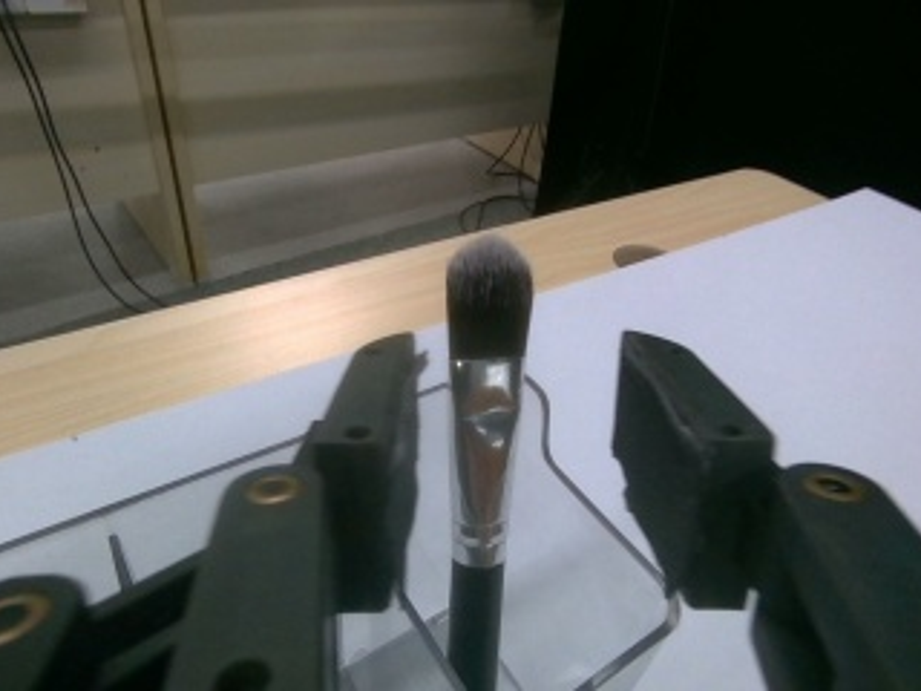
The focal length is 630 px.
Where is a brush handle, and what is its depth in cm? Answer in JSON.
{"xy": [476, 585], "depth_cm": 13.4}
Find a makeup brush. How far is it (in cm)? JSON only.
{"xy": [490, 283], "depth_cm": 11.4}
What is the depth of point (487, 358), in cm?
10.9
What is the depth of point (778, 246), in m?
0.43
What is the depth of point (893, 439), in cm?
28.7
